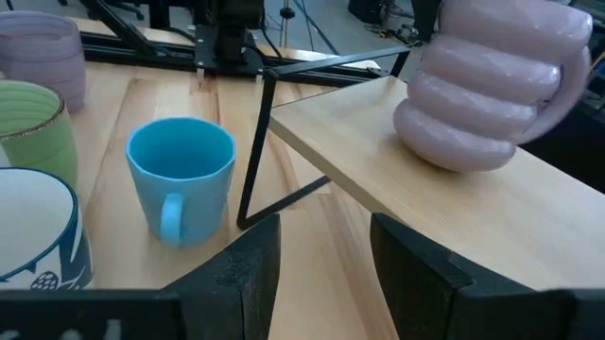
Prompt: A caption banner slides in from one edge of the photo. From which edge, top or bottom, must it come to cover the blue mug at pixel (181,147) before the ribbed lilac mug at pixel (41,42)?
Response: bottom

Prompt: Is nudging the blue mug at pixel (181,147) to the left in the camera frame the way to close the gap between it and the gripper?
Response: no

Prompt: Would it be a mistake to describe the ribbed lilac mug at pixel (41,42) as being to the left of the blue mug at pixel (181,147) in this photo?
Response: no

